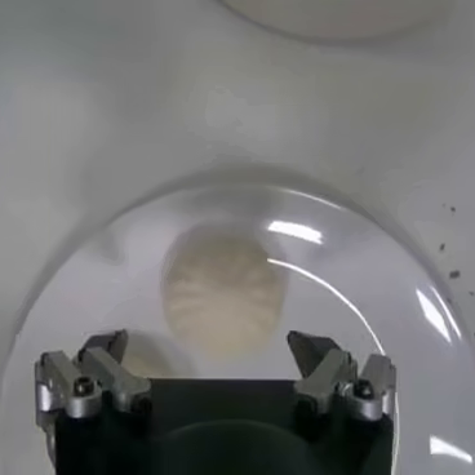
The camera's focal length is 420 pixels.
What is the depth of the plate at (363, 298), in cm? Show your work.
Physical span: about 30.0 cm
Opposite edges: (21, 328), (462, 328)
Span in the image = 462 - 21 = 441 px
Distance = focal length * physical span / span in the image = 420 * 30.0 / 441 = 28.6 cm
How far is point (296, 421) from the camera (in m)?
0.14
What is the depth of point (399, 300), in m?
0.29
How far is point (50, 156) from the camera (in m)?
0.31
